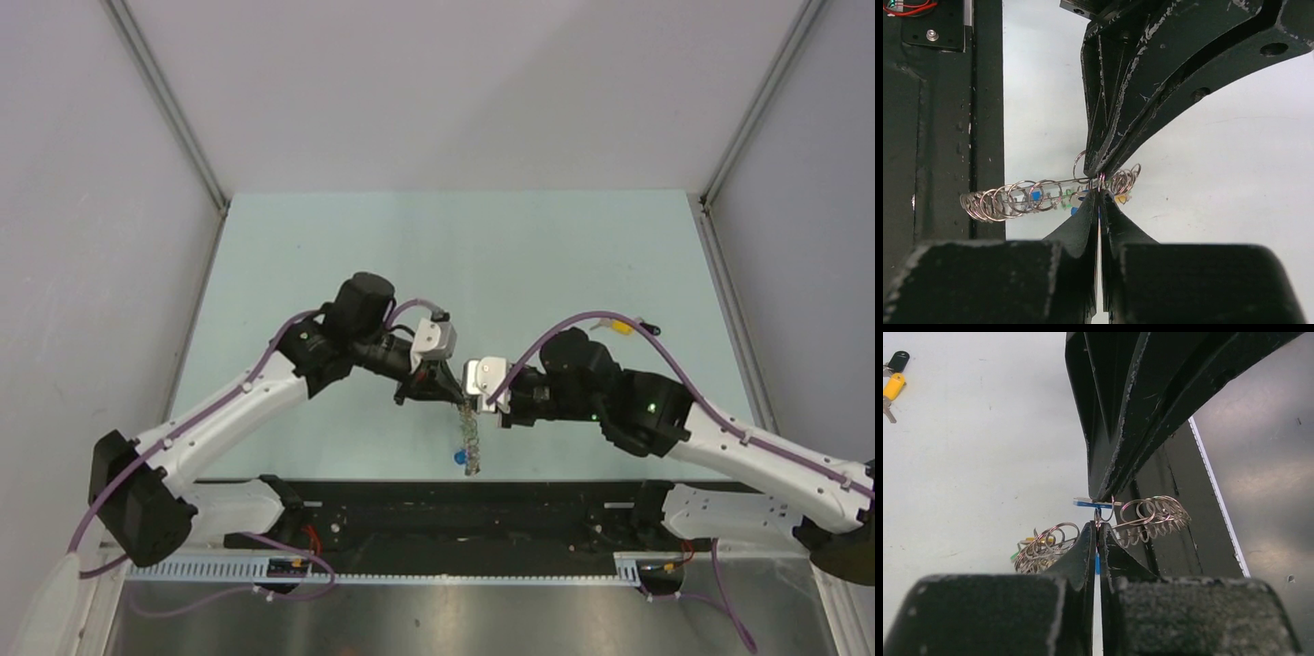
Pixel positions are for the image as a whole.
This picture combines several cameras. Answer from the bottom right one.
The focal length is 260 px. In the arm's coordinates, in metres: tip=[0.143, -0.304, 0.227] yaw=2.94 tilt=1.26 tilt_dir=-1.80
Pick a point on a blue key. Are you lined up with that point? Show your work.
Blue key: at (1089, 503)
Spot straight below the gripper: (1087, 569)
Gap right in the image ≈ -0.005 m
Gap up in the image ≈ 0.012 m
Image right, in the arm's axes = (cos(yaw), sin(yaw)) = (cos(2.94), sin(2.94)) = (-0.980, 0.200)
Image up, in the arm's axes = (-sin(yaw), cos(yaw)) = (-0.200, -0.980)
Move = gap right * image right + gap up * image up = -0.005 * (-0.980, 0.200) + 0.012 * (-0.200, -0.980) = (0.002, -0.013) m
New position = tip + move = (0.143, -0.304) + (0.002, -0.013) = (0.145, -0.317) m
Length of the move = sqrt(0.002^2 + (-0.013)^2) = 0.013 m
Lined up (within 0.02 m)? 0.013 < 0.02, so yes
